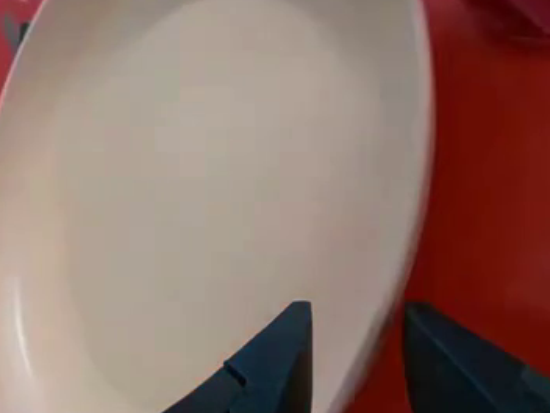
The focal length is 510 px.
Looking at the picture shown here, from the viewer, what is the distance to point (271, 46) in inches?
7.47

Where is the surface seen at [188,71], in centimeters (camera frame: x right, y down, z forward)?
(-3.6, -5.6, 22.1)

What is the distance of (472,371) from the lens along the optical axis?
0.070m

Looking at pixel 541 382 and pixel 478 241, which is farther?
pixel 478 241

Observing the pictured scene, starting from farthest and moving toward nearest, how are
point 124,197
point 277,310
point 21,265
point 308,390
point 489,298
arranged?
1. point 21,265
2. point 124,197
3. point 277,310
4. point 489,298
5. point 308,390

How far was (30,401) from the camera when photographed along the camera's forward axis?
22.0 centimetres

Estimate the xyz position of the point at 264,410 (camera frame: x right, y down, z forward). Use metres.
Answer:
(-0.001, 0.025, 0.061)

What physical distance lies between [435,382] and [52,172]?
0.783 feet

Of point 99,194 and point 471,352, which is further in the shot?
point 99,194

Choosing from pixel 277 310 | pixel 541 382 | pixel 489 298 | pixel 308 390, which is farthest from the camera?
pixel 277 310

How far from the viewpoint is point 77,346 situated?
0.225 m

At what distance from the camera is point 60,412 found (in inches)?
8.26

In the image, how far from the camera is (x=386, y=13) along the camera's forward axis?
143mm

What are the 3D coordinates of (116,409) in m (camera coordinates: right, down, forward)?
(-0.060, 0.078, 0.196)

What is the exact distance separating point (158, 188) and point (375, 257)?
0.112 meters

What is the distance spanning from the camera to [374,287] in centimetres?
13.3

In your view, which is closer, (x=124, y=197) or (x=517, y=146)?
(x=517, y=146)

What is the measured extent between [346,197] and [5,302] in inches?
7.38

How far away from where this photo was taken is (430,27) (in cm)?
15.5

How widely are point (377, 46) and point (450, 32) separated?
0.075ft

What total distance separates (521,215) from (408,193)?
0.030 m

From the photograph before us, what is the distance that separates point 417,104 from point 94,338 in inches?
6.61

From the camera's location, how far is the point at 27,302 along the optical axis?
0.823ft
